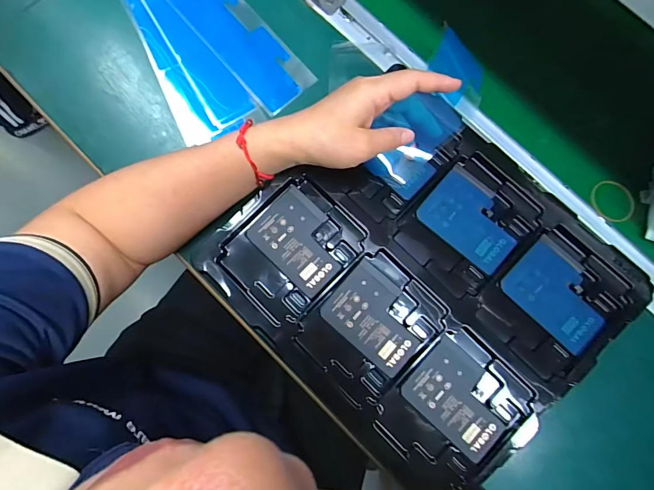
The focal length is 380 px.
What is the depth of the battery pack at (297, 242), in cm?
35.8
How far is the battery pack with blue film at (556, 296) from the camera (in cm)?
34.9
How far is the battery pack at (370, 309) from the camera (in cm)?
34.8
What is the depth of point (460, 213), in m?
0.357
